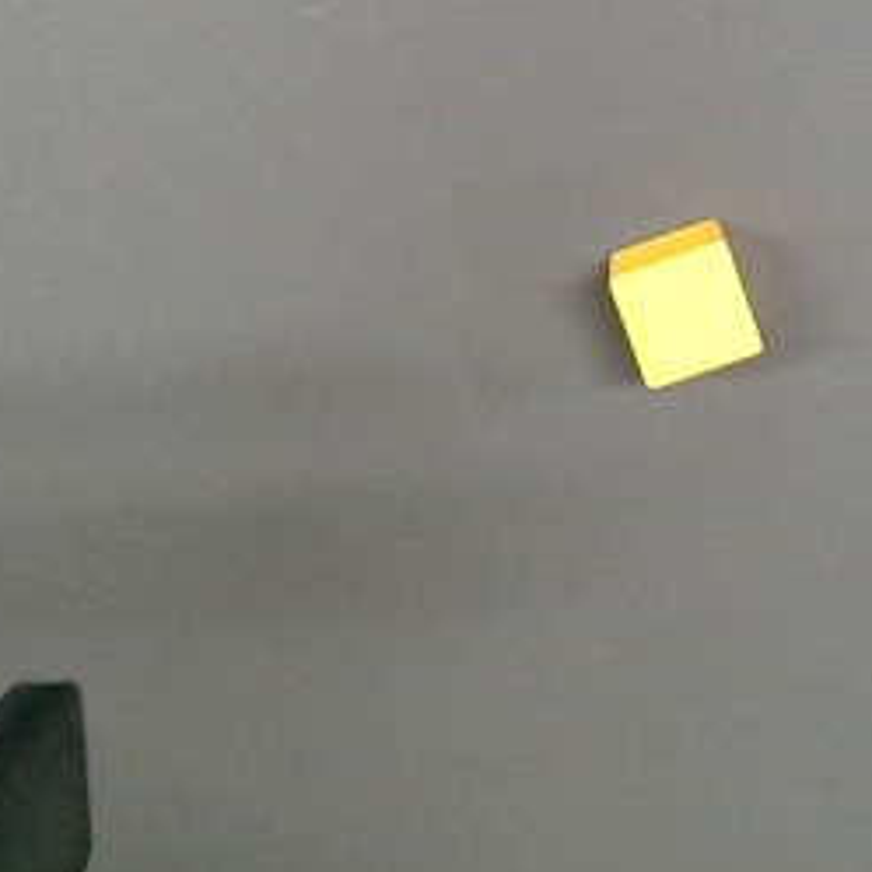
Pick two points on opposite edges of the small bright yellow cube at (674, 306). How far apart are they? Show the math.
True size ≈ 4.9 cm
Edges: (624, 325), (739, 284)
Size in the image = √((739 - 624)² + (325 - 284)²) = 122 px
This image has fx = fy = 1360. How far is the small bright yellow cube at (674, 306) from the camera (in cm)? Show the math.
Distance from the camera = focal length × true size / size in the image = 1360 × 4.9 / 122 = 54.6 cm
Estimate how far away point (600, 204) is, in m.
0.597
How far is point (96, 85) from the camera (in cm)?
59.7
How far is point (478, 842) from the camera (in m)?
0.666
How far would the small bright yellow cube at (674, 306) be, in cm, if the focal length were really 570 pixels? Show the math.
Distance from the camera = focal length × true size / size in the image = 570 × 4.9 / 122 = 22.9 cm
